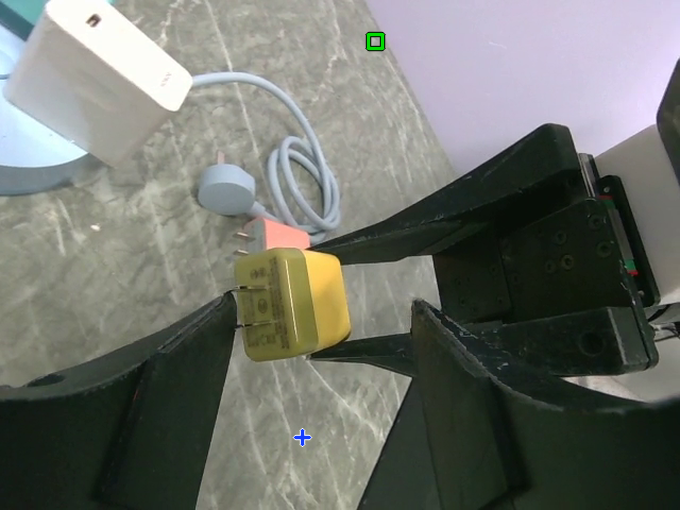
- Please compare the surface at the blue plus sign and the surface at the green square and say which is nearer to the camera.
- the surface at the blue plus sign
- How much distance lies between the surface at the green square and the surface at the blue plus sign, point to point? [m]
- about 0.574 m
